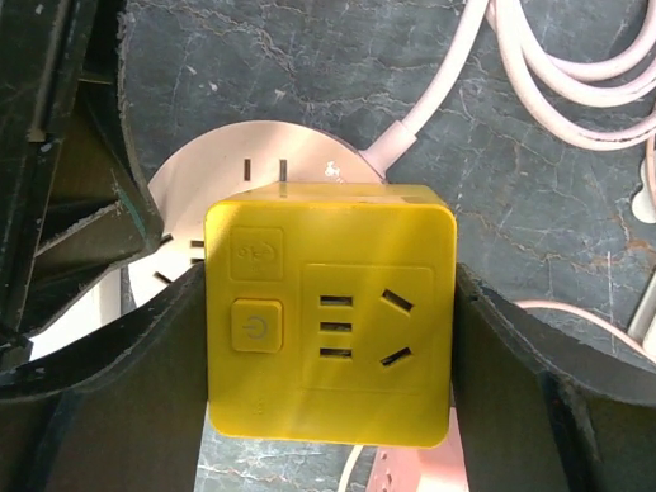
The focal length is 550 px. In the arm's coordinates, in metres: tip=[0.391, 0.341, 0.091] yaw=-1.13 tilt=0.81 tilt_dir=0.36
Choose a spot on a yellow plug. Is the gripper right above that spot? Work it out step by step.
Yellow plug: pixel (330, 254)
Going straight down, the gripper lands at: (331, 273)
Gap right in the picture ~ -0.002 m
Gap up in the picture ~ 0.008 m
Picture right, in the arm's axes = (cos(yaw), sin(yaw)) = (cos(-1.13), sin(-1.13)) = (0.427, -0.904)
Picture up, in the arm's axes = (-sin(yaw), cos(yaw)) = (0.904, 0.427)
Move = gap right * picture right + gap up * picture up = -0.002 * (0.427, -0.904) + 0.008 * (0.904, 0.427) = (0.006, 0.005) m
Goal = tip + move = (0.391, 0.341) + (0.006, 0.005) = (0.397, 0.346) m
Distance to move = sqrt(0.006**2 + 0.005**2) = 0.008 m
Lined up (within 0.02 m)? 0.008 < 0.02, so yes
